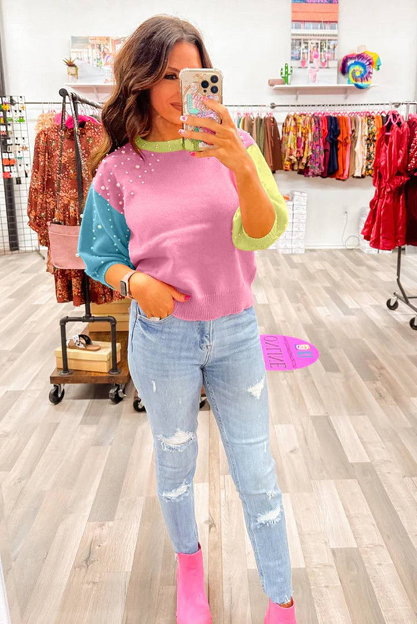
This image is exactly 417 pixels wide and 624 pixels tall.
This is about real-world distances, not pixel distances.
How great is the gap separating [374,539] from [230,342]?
38.8 inches

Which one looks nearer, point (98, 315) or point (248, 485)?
point (248, 485)

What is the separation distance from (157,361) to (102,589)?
31.5 inches

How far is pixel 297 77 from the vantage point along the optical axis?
624cm

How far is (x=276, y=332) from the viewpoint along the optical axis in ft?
12.3

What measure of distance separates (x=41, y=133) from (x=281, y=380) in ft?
5.83

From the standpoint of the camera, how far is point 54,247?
255cm

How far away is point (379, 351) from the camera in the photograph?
11.1ft

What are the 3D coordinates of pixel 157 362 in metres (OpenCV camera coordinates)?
(-0.11, 0.11, 1.18)

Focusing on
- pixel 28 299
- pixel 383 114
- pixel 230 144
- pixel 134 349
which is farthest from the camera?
pixel 383 114

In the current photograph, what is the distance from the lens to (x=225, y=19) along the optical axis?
6.23 meters

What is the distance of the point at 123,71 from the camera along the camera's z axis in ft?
3.59

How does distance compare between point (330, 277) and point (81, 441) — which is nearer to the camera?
point (81, 441)

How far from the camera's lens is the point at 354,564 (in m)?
1.64

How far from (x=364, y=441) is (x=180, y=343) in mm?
1455

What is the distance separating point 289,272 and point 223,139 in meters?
4.56

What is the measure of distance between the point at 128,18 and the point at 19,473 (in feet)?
18.7

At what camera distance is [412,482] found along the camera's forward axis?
2.04 metres

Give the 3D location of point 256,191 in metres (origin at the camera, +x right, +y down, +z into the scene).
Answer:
(0.09, -0.22, 1.01)

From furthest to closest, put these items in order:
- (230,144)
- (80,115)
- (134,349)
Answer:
(80,115) > (134,349) > (230,144)

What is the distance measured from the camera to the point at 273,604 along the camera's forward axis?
4.30 feet

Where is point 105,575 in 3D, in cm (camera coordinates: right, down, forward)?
(-30, 77, 161)

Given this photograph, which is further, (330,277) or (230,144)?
(330,277)
